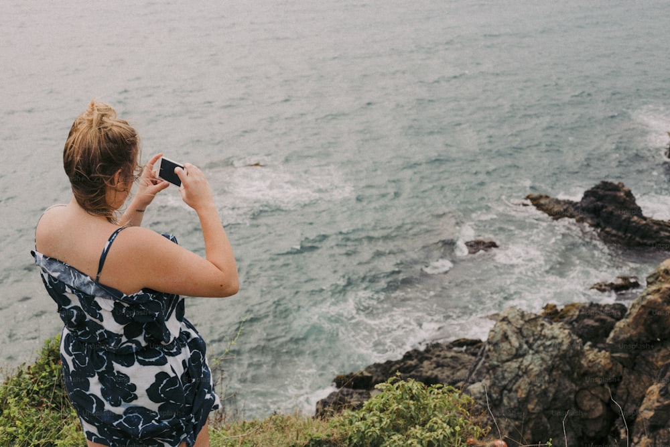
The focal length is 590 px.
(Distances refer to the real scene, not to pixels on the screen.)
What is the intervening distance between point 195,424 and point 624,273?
652 inches

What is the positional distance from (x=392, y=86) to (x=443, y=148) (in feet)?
27.9

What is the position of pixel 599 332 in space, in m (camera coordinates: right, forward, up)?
(5.17, 11.50, -2.12)

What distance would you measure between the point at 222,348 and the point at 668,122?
24671 mm

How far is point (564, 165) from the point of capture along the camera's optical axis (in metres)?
24.1

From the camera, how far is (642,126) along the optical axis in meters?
28.2

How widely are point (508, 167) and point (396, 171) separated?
15.2 ft

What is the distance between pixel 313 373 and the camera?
14.0 m

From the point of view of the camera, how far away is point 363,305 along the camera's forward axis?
1620cm

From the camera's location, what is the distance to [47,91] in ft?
100

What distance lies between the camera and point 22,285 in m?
17.2

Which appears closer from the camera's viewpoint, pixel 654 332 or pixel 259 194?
pixel 654 332

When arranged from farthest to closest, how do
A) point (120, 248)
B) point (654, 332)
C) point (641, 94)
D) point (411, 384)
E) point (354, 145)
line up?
point (641, 94) > point (354, 145) > point (654, 332) > point (411, 384) > point (120, 248)

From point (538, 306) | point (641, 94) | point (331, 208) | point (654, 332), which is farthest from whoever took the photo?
point (641, 94)

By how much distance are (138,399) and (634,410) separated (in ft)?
25.3

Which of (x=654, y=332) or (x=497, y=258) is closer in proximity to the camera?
(x=654, y=332)

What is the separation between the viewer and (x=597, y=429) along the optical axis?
822 centimetres

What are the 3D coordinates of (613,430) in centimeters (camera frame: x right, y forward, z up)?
(388, 823, -289)

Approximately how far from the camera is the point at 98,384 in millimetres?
2789

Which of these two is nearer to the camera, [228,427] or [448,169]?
[228,427]

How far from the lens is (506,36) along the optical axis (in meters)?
43.5

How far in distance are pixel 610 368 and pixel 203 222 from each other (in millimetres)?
7795

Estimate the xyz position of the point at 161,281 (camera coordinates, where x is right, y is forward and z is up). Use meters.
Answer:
(-0.76, 2.58, -0.26)
